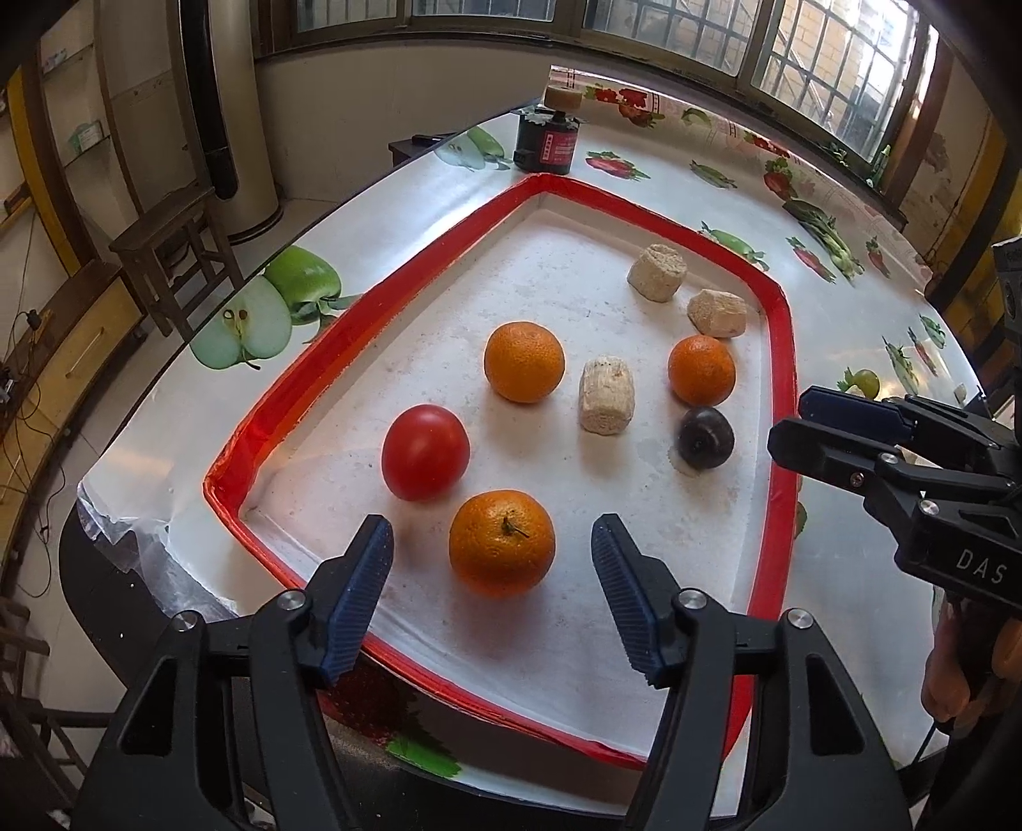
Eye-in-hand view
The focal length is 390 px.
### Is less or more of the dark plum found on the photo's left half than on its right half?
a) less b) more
a

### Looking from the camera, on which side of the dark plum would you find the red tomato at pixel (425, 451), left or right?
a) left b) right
a

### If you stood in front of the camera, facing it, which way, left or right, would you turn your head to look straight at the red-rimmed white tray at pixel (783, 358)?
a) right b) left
b

